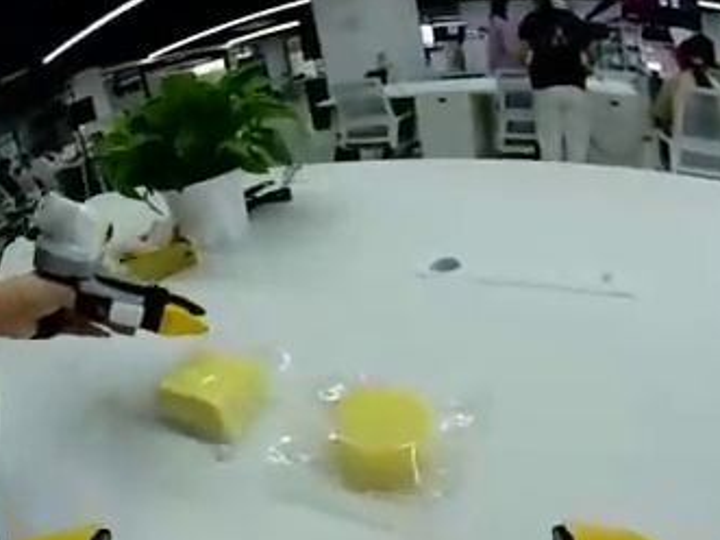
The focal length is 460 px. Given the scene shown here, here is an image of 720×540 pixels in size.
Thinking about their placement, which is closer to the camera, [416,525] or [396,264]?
[416,525]

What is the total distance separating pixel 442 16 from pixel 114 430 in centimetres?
611.5

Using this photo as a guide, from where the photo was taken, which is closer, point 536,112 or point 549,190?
point 549,190

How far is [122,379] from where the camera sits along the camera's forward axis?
19.09 inches

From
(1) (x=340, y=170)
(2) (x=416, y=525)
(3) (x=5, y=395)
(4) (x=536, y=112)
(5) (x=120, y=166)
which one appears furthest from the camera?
(4) (x=536, y=112)

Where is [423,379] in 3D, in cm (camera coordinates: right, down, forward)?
(5.9, 10.0, 41.4)

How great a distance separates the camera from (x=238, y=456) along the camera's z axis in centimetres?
35.6

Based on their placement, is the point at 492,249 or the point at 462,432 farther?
the point at 492,249

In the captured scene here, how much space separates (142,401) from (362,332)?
0.254 meters

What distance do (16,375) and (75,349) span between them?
4.46 inches

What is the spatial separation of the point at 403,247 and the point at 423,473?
41.9 centimetres

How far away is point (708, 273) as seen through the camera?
19.62 inches

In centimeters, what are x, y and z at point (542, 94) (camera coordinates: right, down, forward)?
(113.1, -111.3, 255.9)

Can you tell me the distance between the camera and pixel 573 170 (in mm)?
949

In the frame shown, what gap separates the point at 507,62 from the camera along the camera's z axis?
4349mm

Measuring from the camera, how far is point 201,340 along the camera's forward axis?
1.764 feet

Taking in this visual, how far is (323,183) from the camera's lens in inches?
43.52

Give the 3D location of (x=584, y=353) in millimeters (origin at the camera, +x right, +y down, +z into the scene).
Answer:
(220, 75, 406)

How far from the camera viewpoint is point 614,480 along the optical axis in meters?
0.273

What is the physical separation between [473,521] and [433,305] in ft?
0.940

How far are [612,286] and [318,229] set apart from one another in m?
0.503

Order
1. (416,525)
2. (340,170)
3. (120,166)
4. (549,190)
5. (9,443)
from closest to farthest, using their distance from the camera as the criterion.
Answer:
(416,525)
(9,443)
(120,166)
(549,190)
(340,170)

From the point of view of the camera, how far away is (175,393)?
38.3cm
